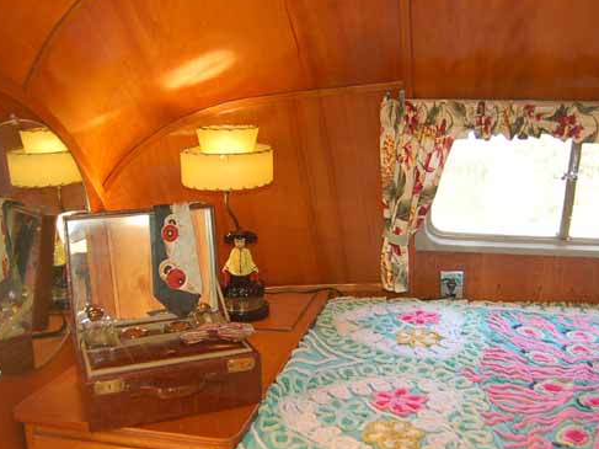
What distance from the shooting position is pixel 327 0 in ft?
6.99

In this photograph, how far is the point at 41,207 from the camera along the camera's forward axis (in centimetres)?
192

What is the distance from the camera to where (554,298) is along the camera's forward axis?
2.68 metres

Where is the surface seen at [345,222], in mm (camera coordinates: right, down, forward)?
(200, -11, 2748)

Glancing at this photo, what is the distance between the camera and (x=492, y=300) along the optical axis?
2.73 metres

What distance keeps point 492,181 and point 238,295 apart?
1231 mm

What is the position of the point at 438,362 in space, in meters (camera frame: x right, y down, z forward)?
(0.47, 0.47, 2.13)

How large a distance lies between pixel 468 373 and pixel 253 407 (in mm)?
734

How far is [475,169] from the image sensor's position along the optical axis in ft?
9.01

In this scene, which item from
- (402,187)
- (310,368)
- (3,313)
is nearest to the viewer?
(3,313)

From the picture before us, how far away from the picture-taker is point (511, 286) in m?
2.70

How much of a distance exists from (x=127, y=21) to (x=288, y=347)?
3.94 feet

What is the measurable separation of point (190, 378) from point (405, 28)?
1392 mm

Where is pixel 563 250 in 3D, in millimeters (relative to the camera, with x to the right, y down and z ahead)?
(1111, 109, 2634)

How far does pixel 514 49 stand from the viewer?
225 centimetres

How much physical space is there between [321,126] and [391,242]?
573mm

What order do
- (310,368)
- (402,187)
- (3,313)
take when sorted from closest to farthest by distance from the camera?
(3,313) < (310,368) < (402,187)

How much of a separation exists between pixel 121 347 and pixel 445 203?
1588 mm

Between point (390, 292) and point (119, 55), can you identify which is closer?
point (119, 55)

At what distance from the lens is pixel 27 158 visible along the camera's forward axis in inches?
72.9

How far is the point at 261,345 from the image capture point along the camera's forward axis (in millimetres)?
2190

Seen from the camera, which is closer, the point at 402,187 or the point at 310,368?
the point at 310,368

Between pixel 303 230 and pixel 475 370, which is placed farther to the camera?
pixel 303 230
